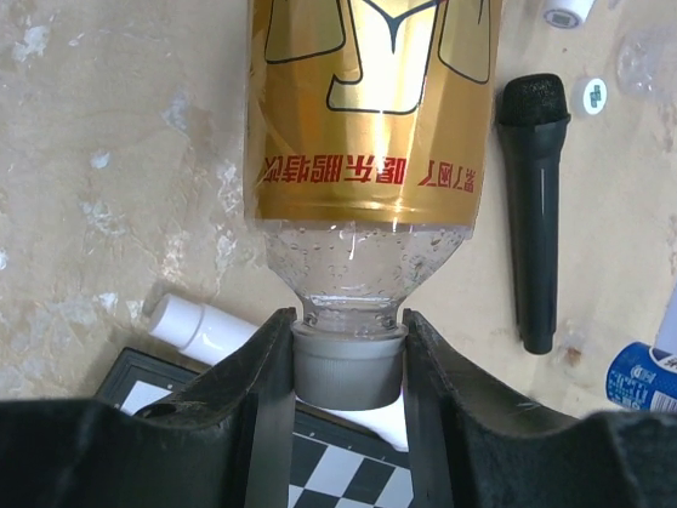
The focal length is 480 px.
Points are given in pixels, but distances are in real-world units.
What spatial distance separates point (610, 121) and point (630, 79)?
0.129 feet

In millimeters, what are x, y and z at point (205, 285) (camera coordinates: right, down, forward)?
(-80, 19, 292)

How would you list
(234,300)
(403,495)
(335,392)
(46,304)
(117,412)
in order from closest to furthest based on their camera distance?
(117,412)
(335,392)
(46,304)
(234,300)
(403,495)

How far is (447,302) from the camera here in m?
0.381

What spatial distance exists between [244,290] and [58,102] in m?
0.141

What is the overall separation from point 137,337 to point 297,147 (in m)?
0.224

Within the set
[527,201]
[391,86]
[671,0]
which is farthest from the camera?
[671,0]

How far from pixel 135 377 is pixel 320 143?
220mm

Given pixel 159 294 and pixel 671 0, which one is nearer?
pixel 159 294

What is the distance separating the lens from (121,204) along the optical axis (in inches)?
10.28

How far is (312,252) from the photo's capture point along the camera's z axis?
106mm

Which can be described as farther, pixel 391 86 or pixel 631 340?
pixel 631 340

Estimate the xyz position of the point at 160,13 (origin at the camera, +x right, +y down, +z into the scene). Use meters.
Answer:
(-0.091, -0.123, 0.248)

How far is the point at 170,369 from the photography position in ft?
0.892

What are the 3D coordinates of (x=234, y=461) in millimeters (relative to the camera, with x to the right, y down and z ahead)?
(-15, 30, 68)

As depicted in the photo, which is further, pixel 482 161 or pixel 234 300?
pixel 234 300

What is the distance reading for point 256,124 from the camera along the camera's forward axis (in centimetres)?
10.6

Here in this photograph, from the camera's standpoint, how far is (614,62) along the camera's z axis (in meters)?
0.401

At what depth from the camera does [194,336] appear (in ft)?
0.877

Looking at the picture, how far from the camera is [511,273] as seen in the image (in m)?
0.405

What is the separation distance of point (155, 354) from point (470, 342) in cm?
25.1

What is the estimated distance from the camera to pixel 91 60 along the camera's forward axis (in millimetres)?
240

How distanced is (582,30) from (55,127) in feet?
1.254
